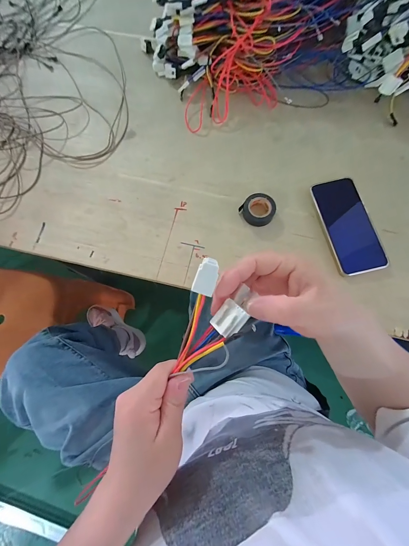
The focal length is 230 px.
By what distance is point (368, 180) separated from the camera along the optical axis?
395mm

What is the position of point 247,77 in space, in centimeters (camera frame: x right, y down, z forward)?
(8.4, -37.8, 45.5)

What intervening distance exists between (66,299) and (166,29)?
663 millimetres

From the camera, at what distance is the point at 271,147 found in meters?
0.43

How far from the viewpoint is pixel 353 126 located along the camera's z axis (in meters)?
0.43

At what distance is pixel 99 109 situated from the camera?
46.9 cm

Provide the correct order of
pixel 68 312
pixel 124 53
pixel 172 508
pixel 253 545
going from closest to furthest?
pixel 253 545 < pixel 172 508 < pixel 124 53 < pixel 68 312

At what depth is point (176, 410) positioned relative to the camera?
0.20 meters

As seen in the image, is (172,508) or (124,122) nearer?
(172,508)

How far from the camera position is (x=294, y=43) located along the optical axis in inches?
17.37

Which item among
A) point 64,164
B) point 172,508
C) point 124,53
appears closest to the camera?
point 172,508

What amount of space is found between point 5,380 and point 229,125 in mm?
619

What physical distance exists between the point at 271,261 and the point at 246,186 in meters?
0.27

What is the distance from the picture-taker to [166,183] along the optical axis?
0.42m

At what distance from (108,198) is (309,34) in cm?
46.6

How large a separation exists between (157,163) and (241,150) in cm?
15.6

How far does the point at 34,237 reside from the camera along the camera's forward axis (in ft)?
1.31

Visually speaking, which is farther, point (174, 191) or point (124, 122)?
point (124, 122)

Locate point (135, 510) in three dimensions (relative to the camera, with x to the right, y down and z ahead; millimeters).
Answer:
(-54, 186, 184)

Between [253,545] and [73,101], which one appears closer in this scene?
[253,545]

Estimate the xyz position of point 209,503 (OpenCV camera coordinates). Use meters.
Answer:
(0.004, 0.195, 0.199)

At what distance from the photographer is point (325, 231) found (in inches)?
14.94

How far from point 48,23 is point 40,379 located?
2.537ft
